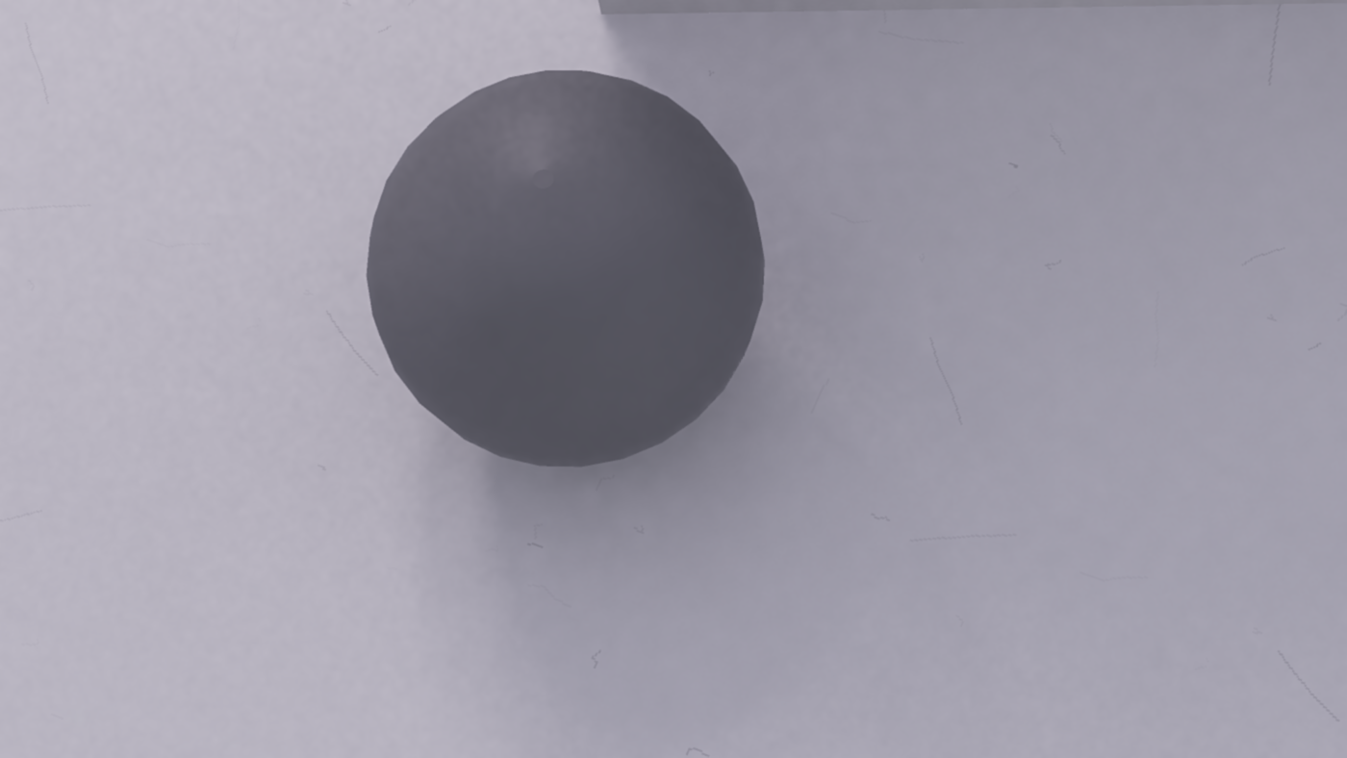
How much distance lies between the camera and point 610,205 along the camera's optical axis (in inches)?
27.25

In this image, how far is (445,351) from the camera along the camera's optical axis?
69.9cm

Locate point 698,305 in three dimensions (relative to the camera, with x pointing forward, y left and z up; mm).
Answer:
(698, -3, 10)

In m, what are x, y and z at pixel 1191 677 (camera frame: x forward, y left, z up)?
(0.715, -0.074, -0.042)

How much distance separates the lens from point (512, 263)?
691mm

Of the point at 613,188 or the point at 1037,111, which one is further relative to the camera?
the point at 1037,111

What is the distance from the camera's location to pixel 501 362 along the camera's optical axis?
2.280 ft

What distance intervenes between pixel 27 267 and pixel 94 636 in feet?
0.202

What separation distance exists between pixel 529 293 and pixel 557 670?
6.3cm

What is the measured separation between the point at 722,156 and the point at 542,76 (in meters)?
0.028

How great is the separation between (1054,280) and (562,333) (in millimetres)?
88

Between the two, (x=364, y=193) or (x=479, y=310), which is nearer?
(x=479, y=310)

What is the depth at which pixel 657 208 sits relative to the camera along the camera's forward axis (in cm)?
69.5

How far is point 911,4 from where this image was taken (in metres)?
0.762

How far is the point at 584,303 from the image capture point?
0.691 m

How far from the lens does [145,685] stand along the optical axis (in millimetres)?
729
